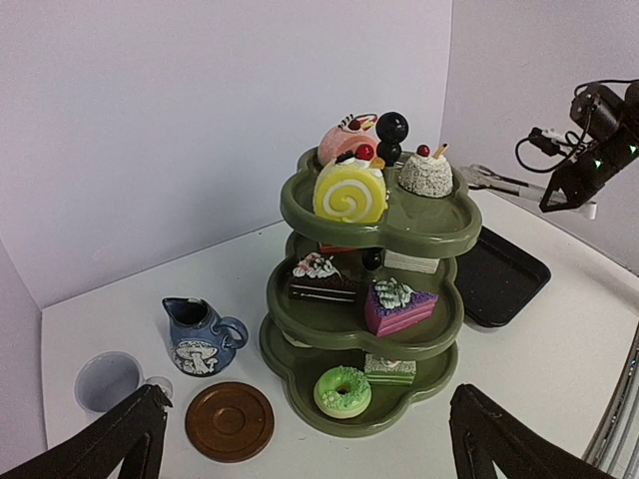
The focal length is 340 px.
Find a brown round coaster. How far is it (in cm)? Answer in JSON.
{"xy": [230, 421], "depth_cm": 36.2}
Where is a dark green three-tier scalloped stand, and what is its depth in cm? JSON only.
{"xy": [399, 228], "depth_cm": 26.4}
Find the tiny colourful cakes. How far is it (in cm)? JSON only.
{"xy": [349, 193], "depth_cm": 26.2}
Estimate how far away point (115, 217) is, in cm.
54.7
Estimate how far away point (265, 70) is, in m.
0.58
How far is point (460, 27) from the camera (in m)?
0.78
